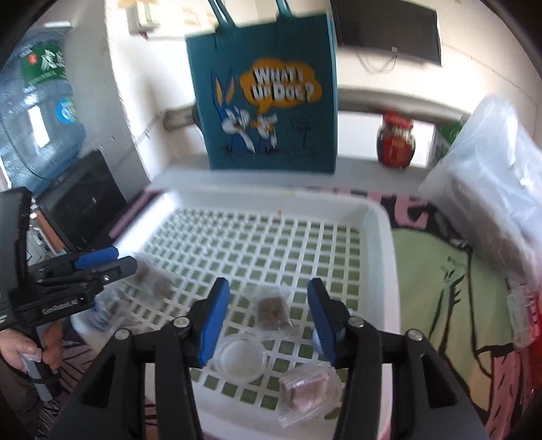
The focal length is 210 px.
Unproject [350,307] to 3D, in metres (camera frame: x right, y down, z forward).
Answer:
(0.070, 0.067, 0.158)

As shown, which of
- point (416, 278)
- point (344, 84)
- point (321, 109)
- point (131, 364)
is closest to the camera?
point (131, 364)

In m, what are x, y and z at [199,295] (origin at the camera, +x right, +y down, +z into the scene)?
(-0.066, 0.064, 0.186)

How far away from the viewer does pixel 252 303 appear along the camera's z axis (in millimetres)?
175

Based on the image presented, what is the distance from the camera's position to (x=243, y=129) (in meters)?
0.355

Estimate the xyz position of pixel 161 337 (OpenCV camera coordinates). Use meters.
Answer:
(-0.042, 0.042, 0.065)

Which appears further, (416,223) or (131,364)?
(416,223)

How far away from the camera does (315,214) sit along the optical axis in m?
0.242

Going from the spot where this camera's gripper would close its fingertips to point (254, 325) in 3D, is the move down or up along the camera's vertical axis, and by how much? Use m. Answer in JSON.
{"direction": "down", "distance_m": 0.044}

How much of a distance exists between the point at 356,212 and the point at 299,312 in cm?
13.1

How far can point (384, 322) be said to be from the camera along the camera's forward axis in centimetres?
12.1

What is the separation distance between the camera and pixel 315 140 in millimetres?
325

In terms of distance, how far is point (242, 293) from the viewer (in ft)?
0.601

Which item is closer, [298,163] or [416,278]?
[416,278]

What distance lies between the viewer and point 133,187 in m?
0.456

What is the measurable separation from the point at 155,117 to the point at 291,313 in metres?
0.529

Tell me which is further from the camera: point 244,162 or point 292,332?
point 244,162

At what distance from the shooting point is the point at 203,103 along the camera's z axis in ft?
1.060

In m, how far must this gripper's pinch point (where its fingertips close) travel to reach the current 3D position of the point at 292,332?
0.054

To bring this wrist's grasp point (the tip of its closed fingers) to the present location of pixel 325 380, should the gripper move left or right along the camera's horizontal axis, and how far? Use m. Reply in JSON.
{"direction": "right", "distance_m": 0.034}

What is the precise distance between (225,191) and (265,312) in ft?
0.570

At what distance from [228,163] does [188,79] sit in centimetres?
38.0

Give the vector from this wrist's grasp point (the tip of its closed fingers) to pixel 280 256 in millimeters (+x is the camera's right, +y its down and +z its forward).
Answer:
(12, -8, 80)

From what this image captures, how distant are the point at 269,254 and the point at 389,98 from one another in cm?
39.1

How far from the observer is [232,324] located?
161 millimetres

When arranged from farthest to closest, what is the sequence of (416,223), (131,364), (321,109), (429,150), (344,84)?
1. (344,84)
2. (429,150)
3. (321,109)
4. (416,223)
5. (131,364)

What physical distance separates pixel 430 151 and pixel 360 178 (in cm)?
20.5
